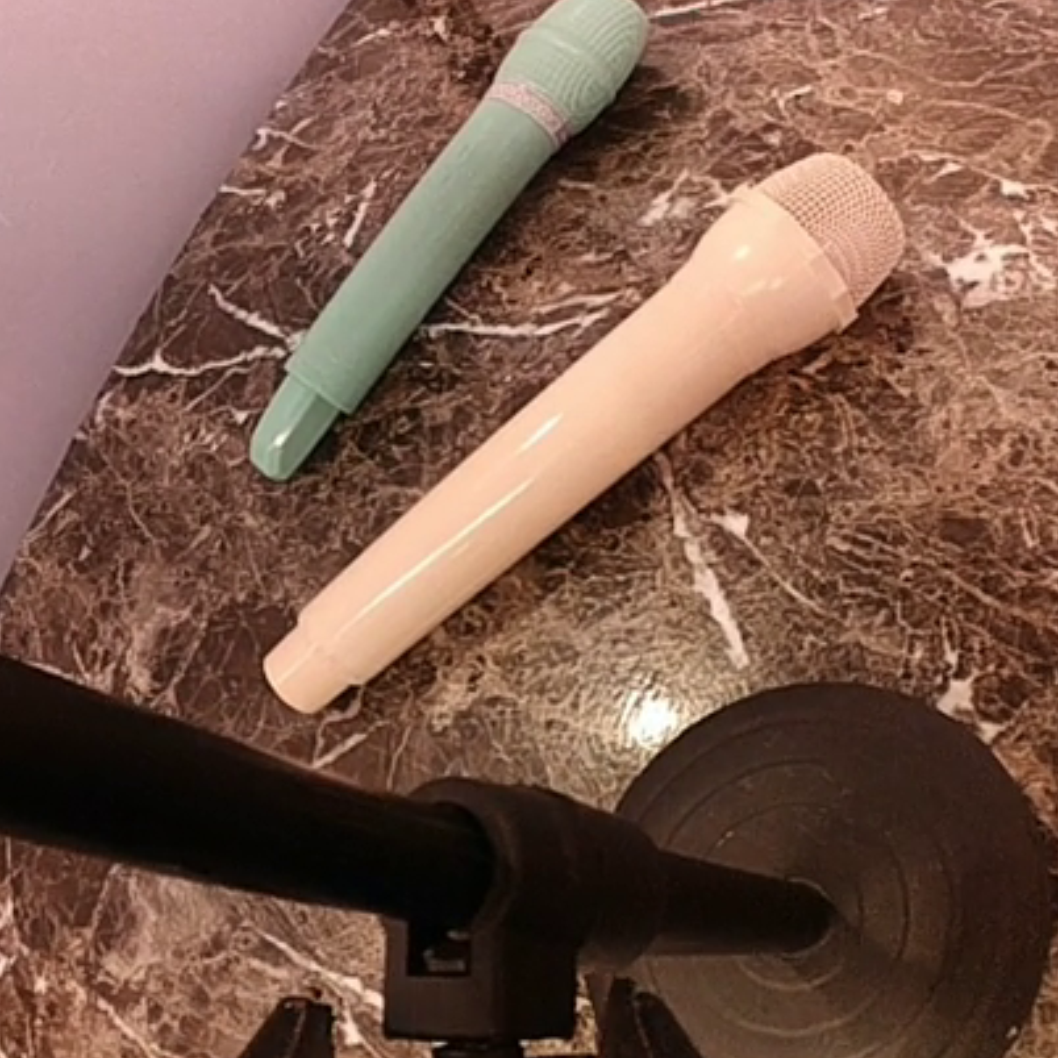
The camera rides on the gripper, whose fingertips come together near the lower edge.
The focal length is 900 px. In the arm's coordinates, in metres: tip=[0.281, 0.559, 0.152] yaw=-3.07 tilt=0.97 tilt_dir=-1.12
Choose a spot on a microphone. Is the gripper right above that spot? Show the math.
Microphone: at (780, 275)
Going straight down, the gripper lands at: (468, 1036)
Gap right in the picture ~ 0.043 m
Gap up in the picture ~ 0.172 m
Picture right, in the arm's axes = (cos(yaw), sin(yaw)) = (cos(-3.07), sin(-3.07)) = (-0.997, -0.072)
Picture up, in the arm's axes = (-sin(yaw), cos(yaw)) = (0.072, -0.997)
Move = gap right * picture right + gap up * picture up = 0.043 * (-0.997, -0.072) + 0.172 * (0.072, -0.997) = (-0.030, -0.175) m
New position = tip + move = (0.281, 0.559) + (-0.030, -0.175) = (0.251, 0.384) m
Distance to move = sqrt((-0.030)**2 + (-0.175)**2) = 0.178 m
Lined up (within 0.02 m)? 0.178 >= 0.02, so no
